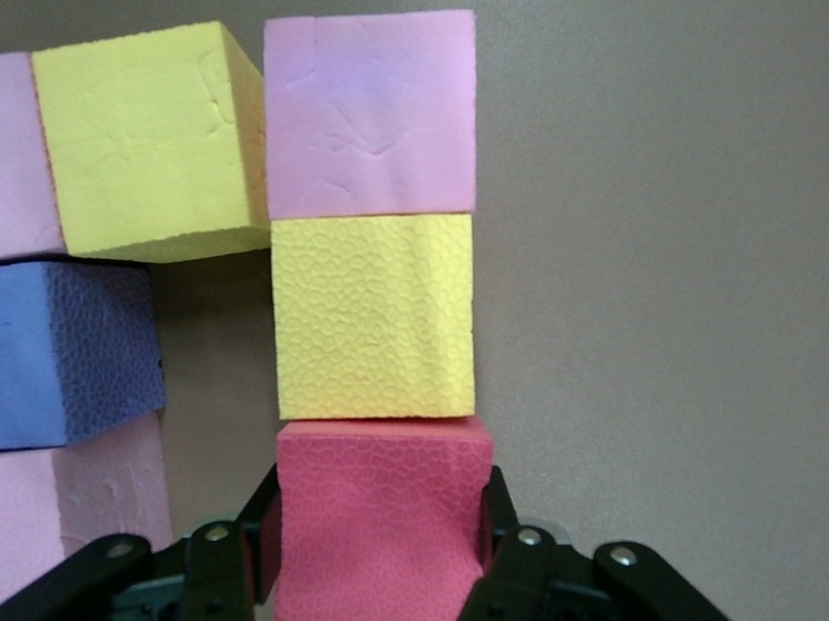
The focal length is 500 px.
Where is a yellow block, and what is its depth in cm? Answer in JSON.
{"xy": [372, 291], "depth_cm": 14.6}
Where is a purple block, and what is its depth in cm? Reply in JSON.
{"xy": [30, 223], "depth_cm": 15.2}
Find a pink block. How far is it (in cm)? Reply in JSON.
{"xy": [369, 93], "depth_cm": 14.6}
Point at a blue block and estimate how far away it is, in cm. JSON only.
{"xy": [79, 342], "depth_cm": 16.3}
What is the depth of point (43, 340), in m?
0.152
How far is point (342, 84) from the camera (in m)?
0.146
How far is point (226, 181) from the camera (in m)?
0.150
